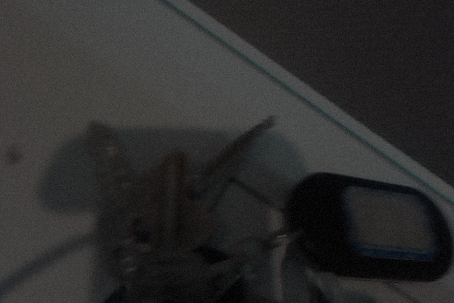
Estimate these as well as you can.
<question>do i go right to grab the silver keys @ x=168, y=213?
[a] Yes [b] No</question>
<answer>[b] No</answer>
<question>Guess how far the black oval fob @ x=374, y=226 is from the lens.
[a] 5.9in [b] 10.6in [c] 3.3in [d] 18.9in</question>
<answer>[a] 5.9in</answer>
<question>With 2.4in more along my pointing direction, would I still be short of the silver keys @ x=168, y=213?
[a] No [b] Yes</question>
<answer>[a] No</answer>
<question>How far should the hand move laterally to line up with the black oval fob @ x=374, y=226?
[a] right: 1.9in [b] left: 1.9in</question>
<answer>[a] right: 1.9in</answer>
